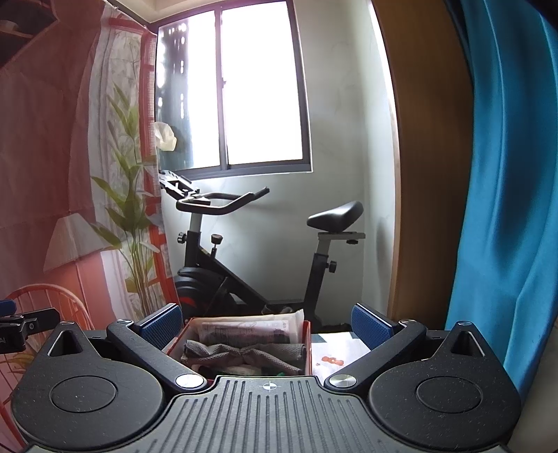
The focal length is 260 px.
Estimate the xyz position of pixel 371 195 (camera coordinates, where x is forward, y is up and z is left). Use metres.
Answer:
(1.094, 0.217, -0.469)

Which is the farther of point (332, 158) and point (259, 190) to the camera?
point (259, 190)

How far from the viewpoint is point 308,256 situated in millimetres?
1381

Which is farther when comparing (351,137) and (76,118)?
(351,137)

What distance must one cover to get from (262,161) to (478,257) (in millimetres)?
1269

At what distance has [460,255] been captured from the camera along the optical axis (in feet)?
1.50

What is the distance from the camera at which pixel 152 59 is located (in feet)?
2.71

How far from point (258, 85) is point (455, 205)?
4.107 feet

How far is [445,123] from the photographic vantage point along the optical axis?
57.9 centimetres

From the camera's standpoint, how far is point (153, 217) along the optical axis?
943mm

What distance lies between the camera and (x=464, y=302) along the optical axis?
0.44 m

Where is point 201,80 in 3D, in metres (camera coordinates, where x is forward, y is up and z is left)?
(1.401, 1.049, 0.425)

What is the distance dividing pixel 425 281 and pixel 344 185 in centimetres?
70.2

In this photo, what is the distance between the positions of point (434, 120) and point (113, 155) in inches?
39.19

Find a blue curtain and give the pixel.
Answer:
(506, 174)

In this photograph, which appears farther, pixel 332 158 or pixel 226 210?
pixel 332 158

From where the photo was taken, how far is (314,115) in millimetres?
1210

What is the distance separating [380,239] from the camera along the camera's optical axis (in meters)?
0.98
